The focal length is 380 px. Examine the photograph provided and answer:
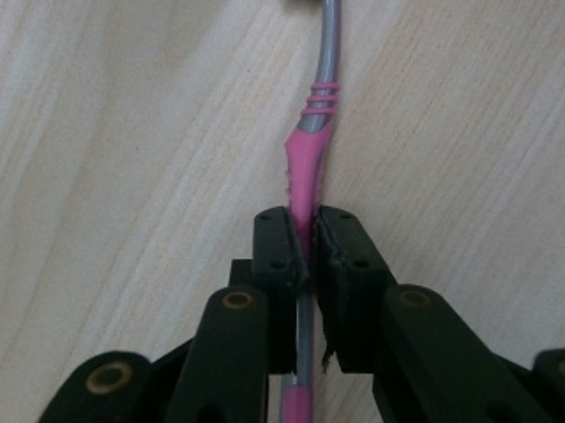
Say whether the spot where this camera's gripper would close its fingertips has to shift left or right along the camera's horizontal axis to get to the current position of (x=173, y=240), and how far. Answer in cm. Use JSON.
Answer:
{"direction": "left", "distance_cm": 4.0}

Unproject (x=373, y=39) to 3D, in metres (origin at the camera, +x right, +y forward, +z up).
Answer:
(0.026, 0.111, 0.050)

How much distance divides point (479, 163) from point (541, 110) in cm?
2.2

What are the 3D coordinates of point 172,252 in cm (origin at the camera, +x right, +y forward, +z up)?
(-3.4, 11.8, -1.3)

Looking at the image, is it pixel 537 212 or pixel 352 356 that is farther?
pixel 537 212

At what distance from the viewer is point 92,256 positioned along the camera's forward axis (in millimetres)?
120

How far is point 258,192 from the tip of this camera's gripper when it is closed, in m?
0.019

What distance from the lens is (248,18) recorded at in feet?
0.374

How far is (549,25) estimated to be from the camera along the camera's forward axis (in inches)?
4.25

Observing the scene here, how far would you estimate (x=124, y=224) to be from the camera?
119 mm

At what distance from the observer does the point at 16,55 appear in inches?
4.71

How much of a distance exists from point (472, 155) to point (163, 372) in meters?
0.098

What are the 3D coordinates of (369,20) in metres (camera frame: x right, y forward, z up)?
(0.025, 0.111, 0.056)

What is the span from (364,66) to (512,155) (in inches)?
1.94

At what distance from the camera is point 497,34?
0.357 ft

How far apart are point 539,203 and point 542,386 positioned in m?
0.070

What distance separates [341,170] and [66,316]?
0.323ft

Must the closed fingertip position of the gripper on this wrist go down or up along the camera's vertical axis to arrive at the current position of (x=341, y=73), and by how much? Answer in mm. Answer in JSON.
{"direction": "up", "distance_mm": 48}

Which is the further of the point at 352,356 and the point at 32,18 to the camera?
the point at 32,18

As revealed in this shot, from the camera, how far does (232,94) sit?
4.52 inches

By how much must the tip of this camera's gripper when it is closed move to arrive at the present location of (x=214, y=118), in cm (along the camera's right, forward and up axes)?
(-2.7, 0.2, 3.6)

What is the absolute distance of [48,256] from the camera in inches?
4.75

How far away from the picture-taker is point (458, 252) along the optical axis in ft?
0.366

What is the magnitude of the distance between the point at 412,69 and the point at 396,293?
7.1 centimetres

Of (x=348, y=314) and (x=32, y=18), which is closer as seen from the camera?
(x=348, y=314)
